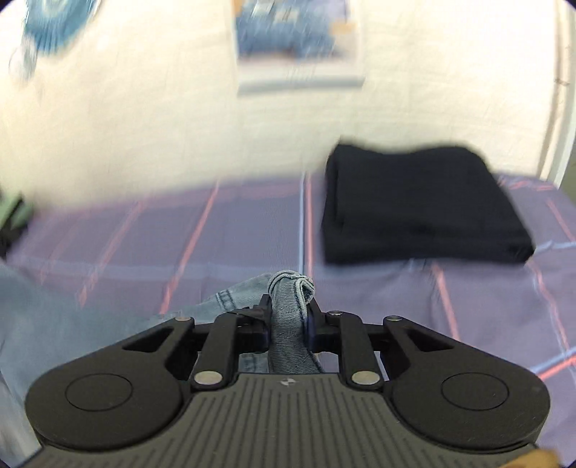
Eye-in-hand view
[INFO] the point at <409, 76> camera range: 36.0 cm
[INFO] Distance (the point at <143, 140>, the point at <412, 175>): 48.3 cm
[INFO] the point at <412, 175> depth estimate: 33.4 cm
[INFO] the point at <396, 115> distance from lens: 40.9 cm
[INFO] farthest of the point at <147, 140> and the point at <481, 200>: the point at <147, 140>
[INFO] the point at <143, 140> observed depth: 45.0 cm
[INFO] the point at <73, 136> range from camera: 42.7 cm
